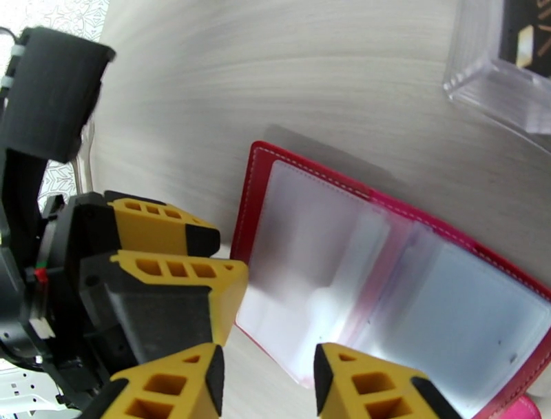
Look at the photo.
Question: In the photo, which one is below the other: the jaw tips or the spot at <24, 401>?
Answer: In the photo, the spot at <24, 401> is below the jaw tips.

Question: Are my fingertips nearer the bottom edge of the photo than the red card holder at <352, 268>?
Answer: Yes.

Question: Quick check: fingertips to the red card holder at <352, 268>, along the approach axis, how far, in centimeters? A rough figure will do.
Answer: 3 cm forward.

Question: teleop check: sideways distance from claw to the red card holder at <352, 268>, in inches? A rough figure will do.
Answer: My estimate is 1 in right.

